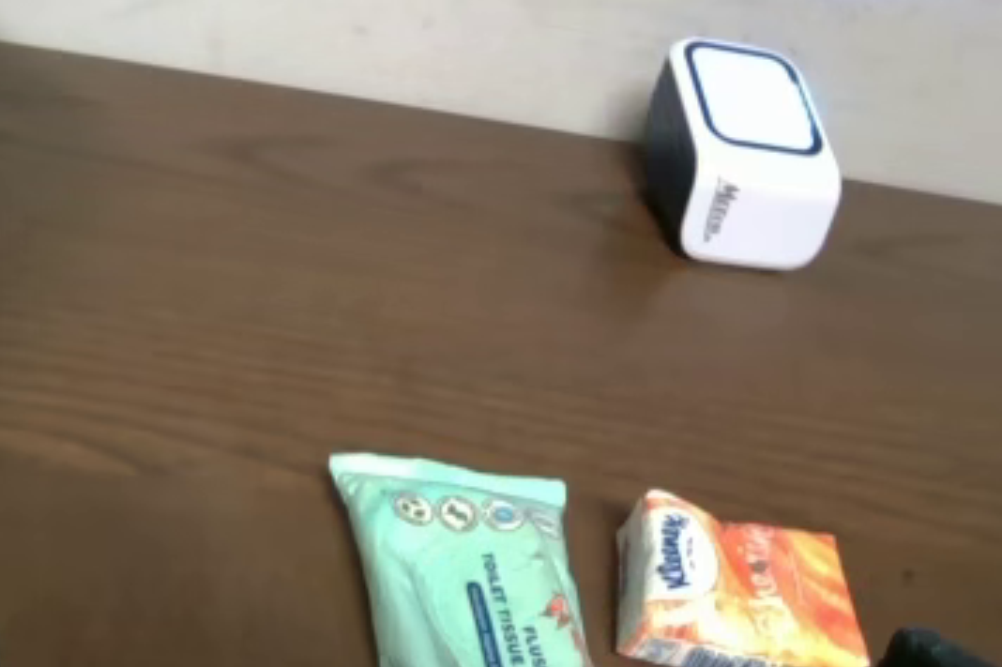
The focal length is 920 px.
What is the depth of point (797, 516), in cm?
36.6
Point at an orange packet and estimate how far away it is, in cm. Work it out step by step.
Position in the image: (738, 606)
Edges: (621, 567), (856, 626)
Size in pixels = sqrt((856 - 621)**2 + (626 - 567)**2) = 242 px
Real size ~ 7.5 cm
Distance = focal length * real size / size in pixels = 920 * 7.5 / 242 = 28.5 cm
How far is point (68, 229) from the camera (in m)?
0.423
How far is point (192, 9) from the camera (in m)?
0.568
